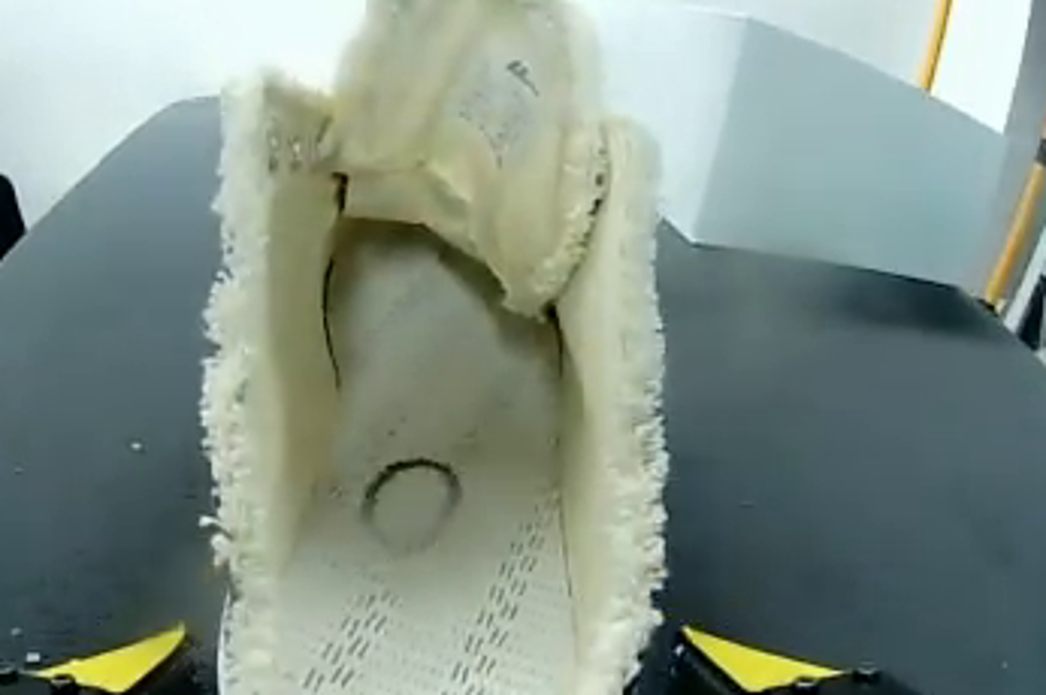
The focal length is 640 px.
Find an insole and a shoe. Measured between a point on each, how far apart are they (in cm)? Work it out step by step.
Insole: pixel (421, 593), depth ≈ 13.3 cm
Shoe: pixel (433, 439), depth ≈ 17.3 cm
Offset in the image plane ≈ 3.2 cm
Depth offset = 17.3 - 13.3 = 4.0 cm
Distance = √(offset in the image plane² + depth offset²) = √(3.2² + 4.0²) = 5.1 cm
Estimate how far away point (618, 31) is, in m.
0.400
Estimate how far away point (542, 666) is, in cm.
12.0
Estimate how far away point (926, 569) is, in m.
0.161
